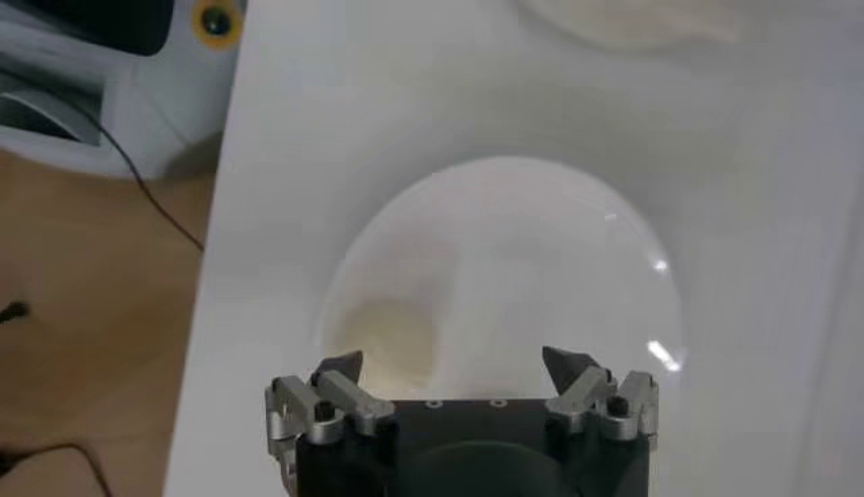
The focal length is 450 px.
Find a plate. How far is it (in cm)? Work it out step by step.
Position in the image: (540, 272)
Opposite edges: (334, 279), (670, 275)
Apparent size = sqrt((670 - 334)^2 + (279 - 275)^2) = 336 px
Real size ≈ 28.3 cm
Distance = focal length * real size / apparent size = 450 * 28.3 / 336 = 37.9 cm
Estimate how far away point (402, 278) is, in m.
0.353
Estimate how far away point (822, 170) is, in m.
0.430
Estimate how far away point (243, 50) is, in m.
0.328
